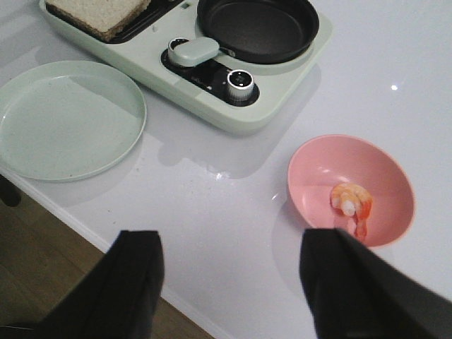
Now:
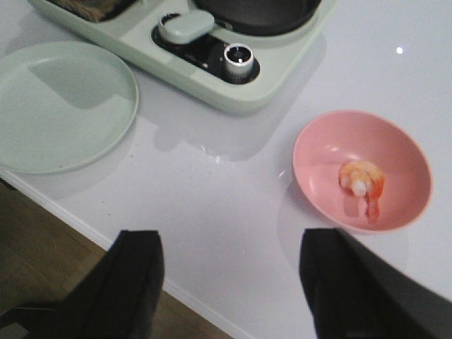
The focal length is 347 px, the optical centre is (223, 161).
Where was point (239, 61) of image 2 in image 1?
[240, 85]
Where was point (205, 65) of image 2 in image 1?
[209, 87]
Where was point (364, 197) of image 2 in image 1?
[353, 217]
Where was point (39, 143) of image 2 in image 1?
[50, 153]
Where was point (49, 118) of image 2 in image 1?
[61, 130]
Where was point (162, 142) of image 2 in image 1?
[165, 157]
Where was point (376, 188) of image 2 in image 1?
[364, 209]
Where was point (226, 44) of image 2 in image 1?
[229, 70]
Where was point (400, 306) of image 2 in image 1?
on the gripper
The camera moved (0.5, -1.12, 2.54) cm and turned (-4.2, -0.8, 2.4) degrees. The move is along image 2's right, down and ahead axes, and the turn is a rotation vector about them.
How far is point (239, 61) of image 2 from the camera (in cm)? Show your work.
Same point in image 1: (240, 85)
Lens distortion: small
With the camera's turn undone = (240, 85) rotated by (4.2, 0.8, -2.4) degrees = (241, 57)
Disparity in y = 57 - 61 = -4 px, too small to triangulate
Estimated depth ≈ 36.0 cm
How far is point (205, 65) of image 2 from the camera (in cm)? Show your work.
Same point in image 1: (209, 87)
Lens distortion: small
With the camera's turn undone = (209, 87) rotated by (4.2, 0.8, -2.4) degrees = (210, 61)
Disparity in x = 210 - 205 = 5 px, too small to triangulate
Estimated depth ≈ 37.6 cm
